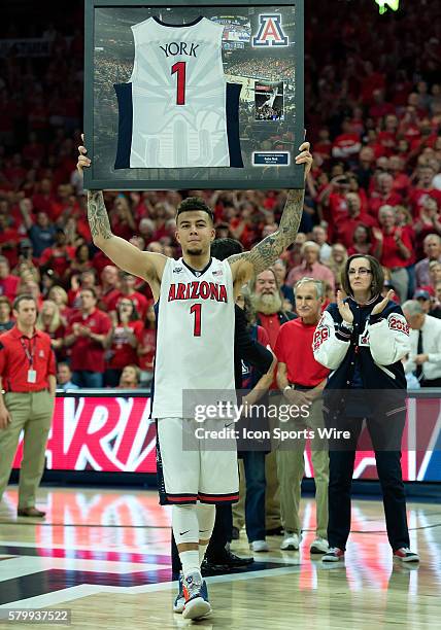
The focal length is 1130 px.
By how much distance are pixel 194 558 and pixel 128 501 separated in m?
6.11

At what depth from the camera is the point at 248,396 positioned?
30.2 feet

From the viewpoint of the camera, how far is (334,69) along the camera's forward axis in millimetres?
20953

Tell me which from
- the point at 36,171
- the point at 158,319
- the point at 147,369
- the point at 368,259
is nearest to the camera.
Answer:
the point at 158,319

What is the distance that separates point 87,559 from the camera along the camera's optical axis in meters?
8.50

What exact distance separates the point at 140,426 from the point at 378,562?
5456mm

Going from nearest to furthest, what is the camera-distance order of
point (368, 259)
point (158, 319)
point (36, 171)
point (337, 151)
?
point (158, 319)
point (368, 259)
point (337, 151)
point (36, 171)

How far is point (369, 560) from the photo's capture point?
8500 millimetres

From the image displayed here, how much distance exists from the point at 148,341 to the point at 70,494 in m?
2.46

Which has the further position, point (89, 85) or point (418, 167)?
point (418, 167)

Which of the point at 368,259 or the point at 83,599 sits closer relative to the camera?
the point at 83,599

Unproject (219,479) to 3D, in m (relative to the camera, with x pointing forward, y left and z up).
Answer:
(6.56, 0.00, -0.95)

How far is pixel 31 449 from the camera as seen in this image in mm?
11922

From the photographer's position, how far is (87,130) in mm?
6949

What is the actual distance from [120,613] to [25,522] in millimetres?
4798

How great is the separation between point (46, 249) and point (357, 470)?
27.3 ft

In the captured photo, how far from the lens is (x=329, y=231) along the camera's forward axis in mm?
16578

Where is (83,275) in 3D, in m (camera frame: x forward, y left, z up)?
(16.66, 2.01, 0.58)

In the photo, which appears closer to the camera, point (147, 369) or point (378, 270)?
point (378, 270)

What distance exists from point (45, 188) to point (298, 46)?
569 inches

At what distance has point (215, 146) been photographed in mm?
6941

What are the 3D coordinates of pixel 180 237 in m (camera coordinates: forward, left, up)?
(6.82, 0.24, 0.47)

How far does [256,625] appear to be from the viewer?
614cm
